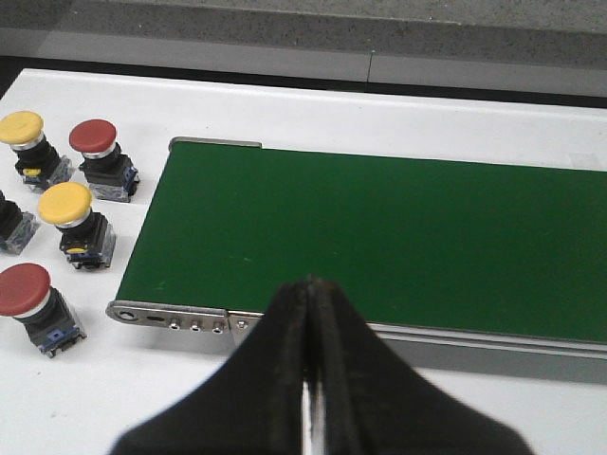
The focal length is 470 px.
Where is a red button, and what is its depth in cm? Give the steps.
Pixel: (24, 282)
Edges: (25, 263), (25, 312)
Size in the image = 312 − 263 = 49 px
Real size ≈ 3.4 cm
Distance from the camera = focal length × real size ÷ size in the image = 470 × 3.4 ÷ 49 = 32.6 cm
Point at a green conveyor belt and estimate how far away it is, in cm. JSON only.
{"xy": [491, 248], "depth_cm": 33.8}
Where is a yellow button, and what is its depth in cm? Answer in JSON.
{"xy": [64, 204], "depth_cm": 34.8}
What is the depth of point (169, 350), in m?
0.360
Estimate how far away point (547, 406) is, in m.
0.339
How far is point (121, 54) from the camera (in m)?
0.542
